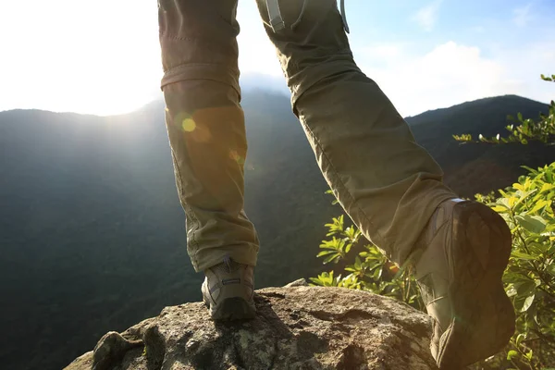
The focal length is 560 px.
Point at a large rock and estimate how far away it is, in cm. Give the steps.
Location: (274, 336)
Edge pixels: (66, 369), (429, 325)
Apparent size = sqrt((429 - 66)**2 + (369 - 325)**2) = 366 px
Physical size ~ 63.6 cm
Depth = focal length * physical size / apparent size = 560 * 63.6 / 366 = 97.3 cm
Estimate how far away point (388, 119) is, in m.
0.842
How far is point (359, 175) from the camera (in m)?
0.838
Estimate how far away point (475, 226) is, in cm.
72.0
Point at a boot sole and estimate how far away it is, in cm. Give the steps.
Location: (232, 310)
Edge pixels: (209, 310), (255, 309)
Apparent size = sqrt((255 - 209)**2 + (310 - 309)**2) = 46 px
Physical size ~ 8.1 cm
Depth = focal length * physical size / apparent size = 560 * 8.1 / 46 = 98.6 cm
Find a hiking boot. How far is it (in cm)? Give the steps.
Location: (229, 290)
Edge pixels: (225, 258), (233, 319)
Apparent size = sqrt((233 - 225)**2 + (319 - 258)**2) = 62 px
Physical size ~ 10.9 cm
Depth = focal length * physical size / apparent size = 560 * 10.9 / 62 = 98.5 cm
